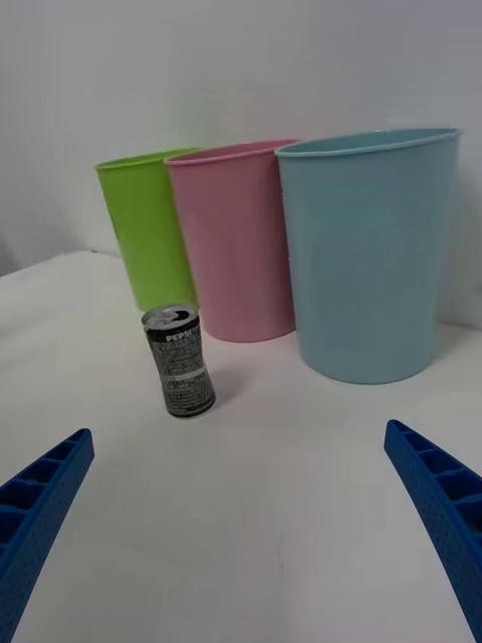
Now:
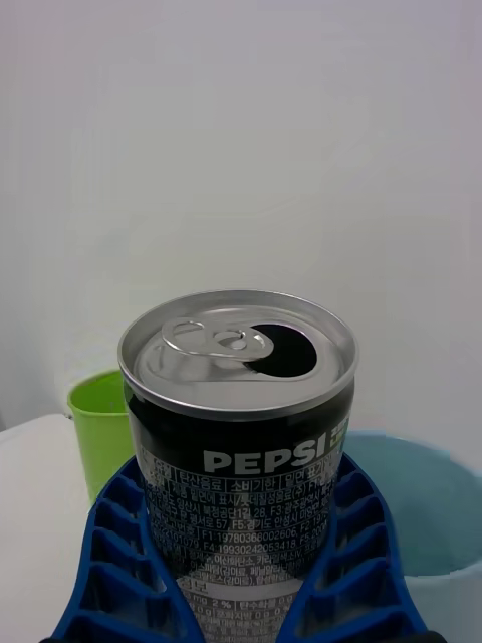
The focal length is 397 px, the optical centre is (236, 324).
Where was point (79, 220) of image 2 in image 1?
[70, 16]
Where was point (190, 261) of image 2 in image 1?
[187, 23]
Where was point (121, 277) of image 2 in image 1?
[121, 70]
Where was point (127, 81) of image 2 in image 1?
out of view
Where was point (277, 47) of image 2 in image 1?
out of view
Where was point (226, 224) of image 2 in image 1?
out of view
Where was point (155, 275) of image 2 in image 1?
[154, 54]
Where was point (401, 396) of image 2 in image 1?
[387, 96]
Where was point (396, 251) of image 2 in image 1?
out of view
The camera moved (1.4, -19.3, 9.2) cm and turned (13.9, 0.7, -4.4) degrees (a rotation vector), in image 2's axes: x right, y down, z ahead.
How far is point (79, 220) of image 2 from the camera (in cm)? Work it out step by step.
Match in image 1: (70, 16)
Lens distortion: too large to triangulate
Estimated depth ≈ 68.1 cm
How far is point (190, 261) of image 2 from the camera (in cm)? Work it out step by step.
Match in image 1: (187, 23)
Lens distortion: too large to triangulate
Estimated depth ≈ 52.2 cm
